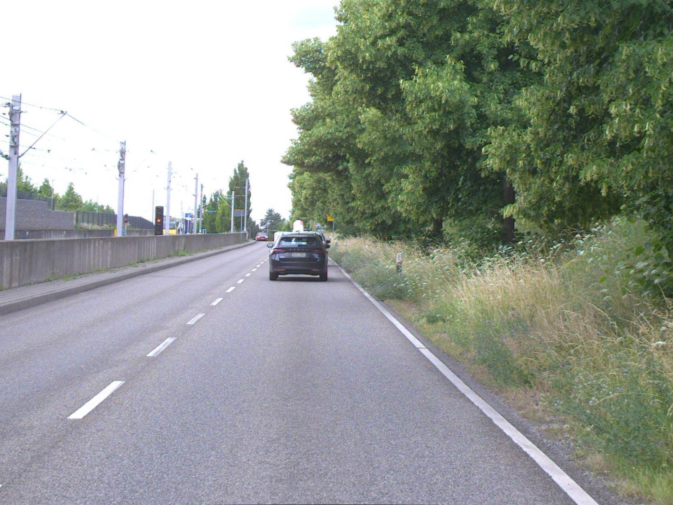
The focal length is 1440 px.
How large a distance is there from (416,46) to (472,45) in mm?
1126

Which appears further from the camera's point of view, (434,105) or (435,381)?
(434,105)

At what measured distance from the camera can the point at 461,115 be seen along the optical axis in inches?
1033

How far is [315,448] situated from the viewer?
10117 mm

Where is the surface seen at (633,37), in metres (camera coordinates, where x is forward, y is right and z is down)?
(15.10, 3.10, -2.23)

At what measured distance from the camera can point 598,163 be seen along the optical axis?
15.5m

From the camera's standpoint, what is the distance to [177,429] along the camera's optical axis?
1107 cm

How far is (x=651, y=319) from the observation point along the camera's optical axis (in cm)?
1548

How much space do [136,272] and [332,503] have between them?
36739mm

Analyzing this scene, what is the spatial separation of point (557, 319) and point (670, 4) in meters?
5.06

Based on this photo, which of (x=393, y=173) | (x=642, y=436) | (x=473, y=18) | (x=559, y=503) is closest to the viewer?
(x=559, y=503)

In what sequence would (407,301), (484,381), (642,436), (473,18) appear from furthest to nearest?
(407,301) → (473,18) → (484,381) → (642,436)

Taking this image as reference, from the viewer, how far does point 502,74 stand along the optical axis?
2811 centimetres

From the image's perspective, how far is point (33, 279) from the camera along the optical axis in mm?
31911

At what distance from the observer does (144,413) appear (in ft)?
39.6

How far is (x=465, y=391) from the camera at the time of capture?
13.9 meters

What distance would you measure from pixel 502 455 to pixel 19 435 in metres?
3.58

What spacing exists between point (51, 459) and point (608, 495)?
3666mm

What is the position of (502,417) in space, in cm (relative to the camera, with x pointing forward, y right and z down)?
(1200, 138, 136)

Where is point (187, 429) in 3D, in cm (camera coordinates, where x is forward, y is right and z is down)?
(1106, -114, 135)

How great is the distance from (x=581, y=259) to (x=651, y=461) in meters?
16.5

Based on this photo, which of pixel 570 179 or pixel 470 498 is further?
pixel 570 179

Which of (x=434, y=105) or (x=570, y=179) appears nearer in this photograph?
(x=570, y=179)
